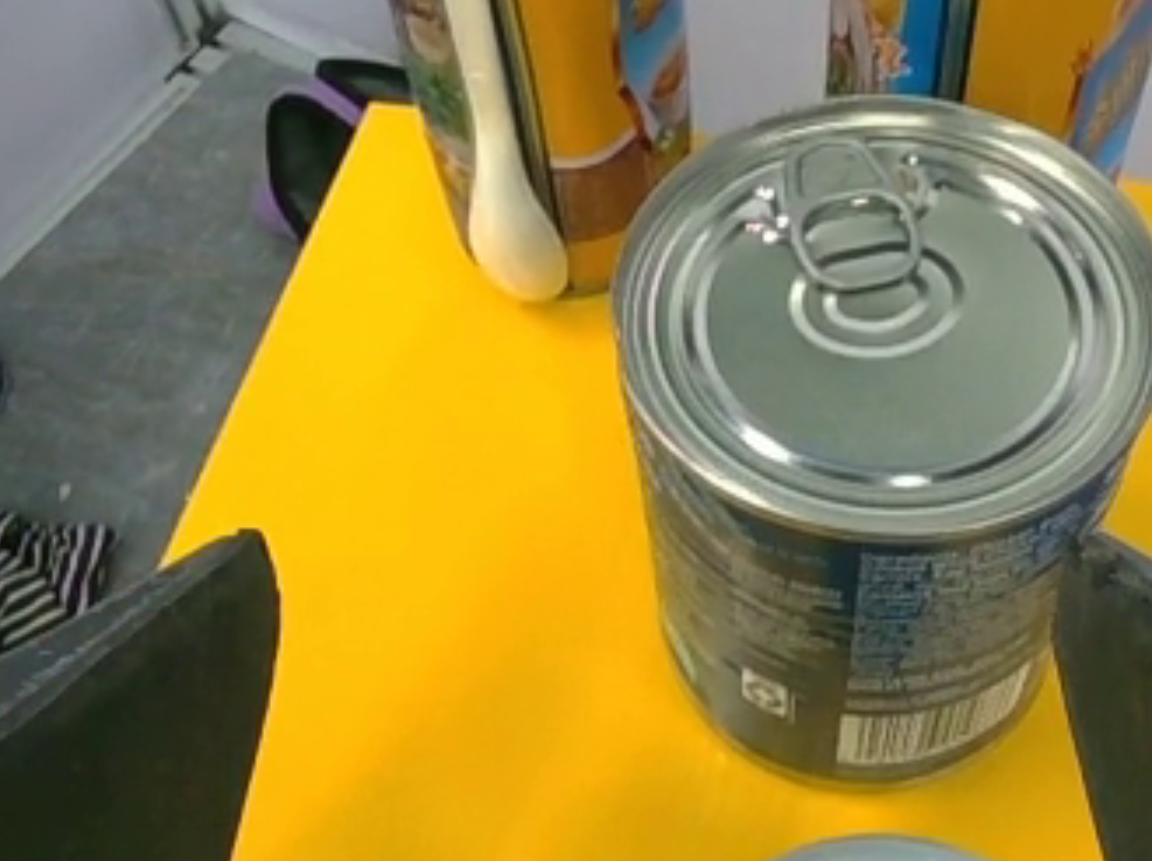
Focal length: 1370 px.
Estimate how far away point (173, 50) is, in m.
0.99
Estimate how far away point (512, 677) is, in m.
0.30
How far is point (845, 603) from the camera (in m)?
0.21
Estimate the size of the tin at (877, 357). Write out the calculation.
True span ~ 12.8 cm
Opposite edges: (725, 733), (976, 114)
Span in pixels = sqrt((976 - 725)**2 + (733 - 114)**2) = 668 px
